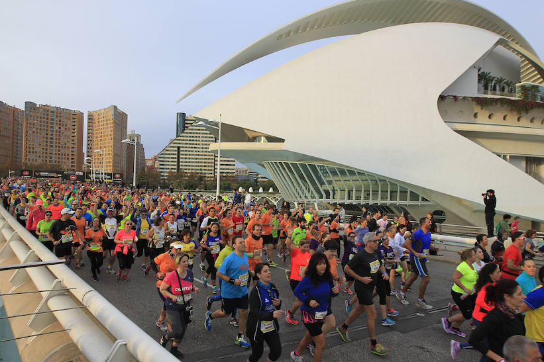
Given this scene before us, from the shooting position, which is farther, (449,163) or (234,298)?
(449,163)

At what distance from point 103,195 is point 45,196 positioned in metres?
2.37

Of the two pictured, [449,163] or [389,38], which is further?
[389,38]

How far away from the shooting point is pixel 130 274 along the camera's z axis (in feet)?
26.8

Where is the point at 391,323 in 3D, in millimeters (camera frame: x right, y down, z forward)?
(1857, 2218, 5296)

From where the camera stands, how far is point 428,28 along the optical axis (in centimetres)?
2234

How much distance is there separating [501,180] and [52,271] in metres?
20.2

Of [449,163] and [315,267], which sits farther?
[449,163]

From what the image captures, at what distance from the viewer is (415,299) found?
6.76 meters

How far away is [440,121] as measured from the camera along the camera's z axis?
1907cm

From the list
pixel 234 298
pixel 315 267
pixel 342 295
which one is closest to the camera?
pixel 315 267

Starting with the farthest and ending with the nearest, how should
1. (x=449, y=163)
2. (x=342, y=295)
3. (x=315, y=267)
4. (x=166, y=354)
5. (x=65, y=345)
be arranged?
(x=449, y=163)
(x=342, y=295)
(x=315, y=267)
(x=65, y=345)
(x=166, y=354)

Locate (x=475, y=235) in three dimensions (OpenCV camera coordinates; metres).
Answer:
(9.31, 2.49, 15.51)

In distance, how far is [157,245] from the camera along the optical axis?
7.65 m

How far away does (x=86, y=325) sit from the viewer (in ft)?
8.78

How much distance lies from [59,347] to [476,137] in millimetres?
23289

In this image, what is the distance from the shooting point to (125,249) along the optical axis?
7.29 metres

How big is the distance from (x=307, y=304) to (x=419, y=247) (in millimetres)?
3597

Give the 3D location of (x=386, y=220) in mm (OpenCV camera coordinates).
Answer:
(3714, 1289, 11063)

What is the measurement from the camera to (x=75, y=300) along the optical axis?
3456 mm

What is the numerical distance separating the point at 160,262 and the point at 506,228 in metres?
11.8

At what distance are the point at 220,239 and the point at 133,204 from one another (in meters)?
7.70

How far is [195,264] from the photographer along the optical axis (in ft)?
31.4
